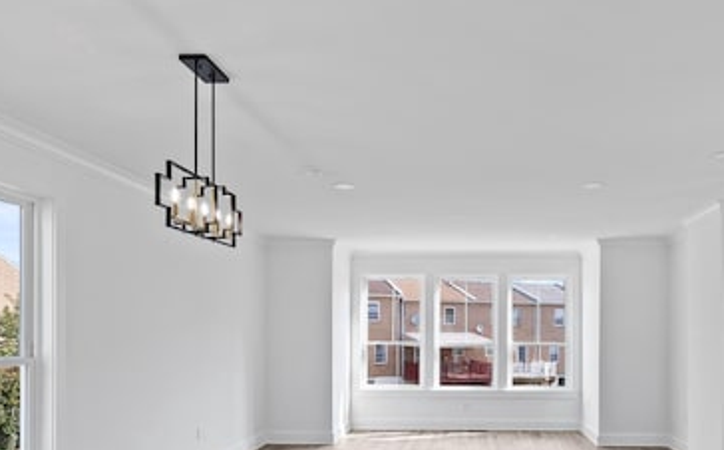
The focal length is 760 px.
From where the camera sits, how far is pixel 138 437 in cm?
603

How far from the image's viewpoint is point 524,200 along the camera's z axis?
6408mm

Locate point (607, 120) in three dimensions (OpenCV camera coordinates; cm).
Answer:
(131, -56, 396)

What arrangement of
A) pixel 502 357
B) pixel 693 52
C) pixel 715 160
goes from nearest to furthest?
pixel 693 52, pixel 715 160, pixel 502 357

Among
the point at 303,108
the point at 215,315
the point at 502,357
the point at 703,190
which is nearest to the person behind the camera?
the point at 303,108

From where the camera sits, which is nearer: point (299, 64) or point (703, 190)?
point (299, 64)

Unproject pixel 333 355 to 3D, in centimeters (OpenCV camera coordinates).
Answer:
(-34, 160, 933)

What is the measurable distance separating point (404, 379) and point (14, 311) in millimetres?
6657

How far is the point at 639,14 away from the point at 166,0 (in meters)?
1.64

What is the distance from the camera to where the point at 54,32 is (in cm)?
312

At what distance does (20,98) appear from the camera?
4065 mm

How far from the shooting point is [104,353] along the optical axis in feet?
18.2

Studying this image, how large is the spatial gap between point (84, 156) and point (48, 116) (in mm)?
937

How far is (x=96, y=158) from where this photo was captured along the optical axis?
541 cm

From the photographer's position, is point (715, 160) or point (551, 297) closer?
point (715, 160)

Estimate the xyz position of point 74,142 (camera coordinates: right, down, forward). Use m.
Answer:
(-1.73, -0.49, 4.99)

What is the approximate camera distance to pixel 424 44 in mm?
3037

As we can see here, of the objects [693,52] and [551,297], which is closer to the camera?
[693,52]

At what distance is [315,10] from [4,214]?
2866mm

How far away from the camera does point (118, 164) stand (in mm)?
5571

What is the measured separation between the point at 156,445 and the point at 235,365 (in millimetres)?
2050

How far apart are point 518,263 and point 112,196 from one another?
619cm

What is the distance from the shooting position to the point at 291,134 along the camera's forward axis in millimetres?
4507
